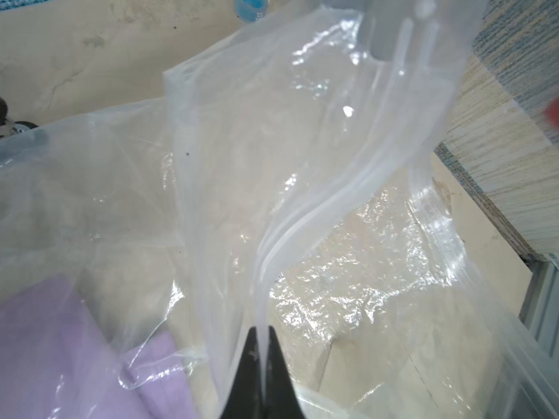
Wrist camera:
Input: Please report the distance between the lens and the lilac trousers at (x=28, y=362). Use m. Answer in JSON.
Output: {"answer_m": 0.136}
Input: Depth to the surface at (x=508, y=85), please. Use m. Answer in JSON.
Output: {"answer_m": 0.363}
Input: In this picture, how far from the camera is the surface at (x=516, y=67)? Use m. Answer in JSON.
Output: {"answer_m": 0.348}
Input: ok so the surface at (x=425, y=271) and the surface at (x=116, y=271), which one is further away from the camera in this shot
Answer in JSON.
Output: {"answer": "surface at (x=425, y=271)"}
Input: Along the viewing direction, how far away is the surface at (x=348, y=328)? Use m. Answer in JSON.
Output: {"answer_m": 0.282}
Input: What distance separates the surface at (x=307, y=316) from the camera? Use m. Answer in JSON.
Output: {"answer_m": 0.268}
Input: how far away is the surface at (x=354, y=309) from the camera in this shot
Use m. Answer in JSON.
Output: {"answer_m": 0.290}
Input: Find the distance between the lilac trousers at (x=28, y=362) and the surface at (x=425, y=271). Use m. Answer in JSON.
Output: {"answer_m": 0.414}
